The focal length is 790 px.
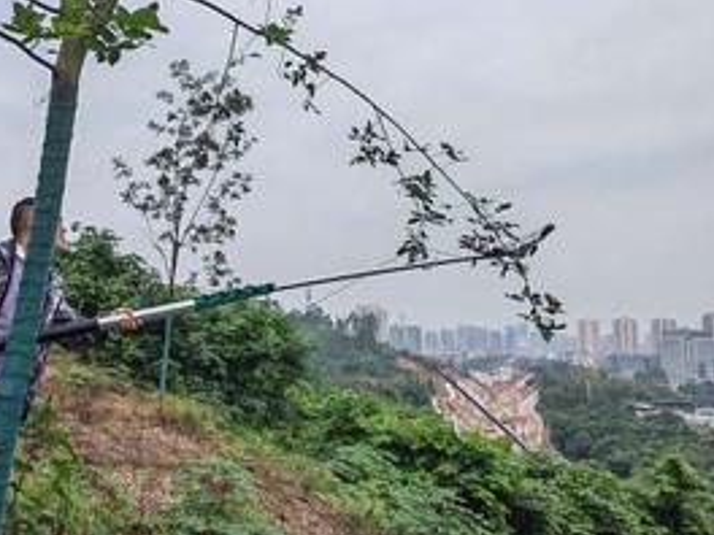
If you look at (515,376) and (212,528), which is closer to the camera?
(212,528)

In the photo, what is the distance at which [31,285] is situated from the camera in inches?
90.6

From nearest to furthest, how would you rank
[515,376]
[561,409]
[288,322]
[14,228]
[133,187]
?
1. [14,228]
2. [133,187]
3. [288,322]
4. [515,376]
5. [561,409]

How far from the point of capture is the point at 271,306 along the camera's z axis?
45.1 ft

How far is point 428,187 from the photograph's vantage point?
9.52ft

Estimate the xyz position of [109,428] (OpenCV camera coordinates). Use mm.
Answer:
(-2423, 1591, 7400)

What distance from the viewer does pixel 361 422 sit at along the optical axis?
1260 centimetres

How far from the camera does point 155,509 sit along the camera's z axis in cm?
476

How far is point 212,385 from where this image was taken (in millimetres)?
12126

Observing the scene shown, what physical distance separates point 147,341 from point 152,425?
3807mm

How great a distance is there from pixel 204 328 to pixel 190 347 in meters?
0.45

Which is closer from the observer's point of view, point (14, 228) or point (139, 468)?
point (14, 228)

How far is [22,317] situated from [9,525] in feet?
3.59

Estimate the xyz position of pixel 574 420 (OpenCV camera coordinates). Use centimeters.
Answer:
(935, 696, 3949)

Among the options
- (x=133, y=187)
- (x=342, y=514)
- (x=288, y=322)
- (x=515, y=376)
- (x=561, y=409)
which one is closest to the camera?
(x=342, y=514)

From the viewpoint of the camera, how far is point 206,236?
38.4 ft

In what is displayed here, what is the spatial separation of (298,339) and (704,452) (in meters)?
21.0

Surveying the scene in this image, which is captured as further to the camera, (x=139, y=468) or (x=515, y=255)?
(x=139, y=468)

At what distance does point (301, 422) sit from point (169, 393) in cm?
260

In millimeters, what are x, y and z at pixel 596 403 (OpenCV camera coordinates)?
(12163, 7341, 46911)

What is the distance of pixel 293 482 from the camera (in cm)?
812

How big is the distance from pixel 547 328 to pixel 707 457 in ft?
92.5

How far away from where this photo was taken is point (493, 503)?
11.0 meters
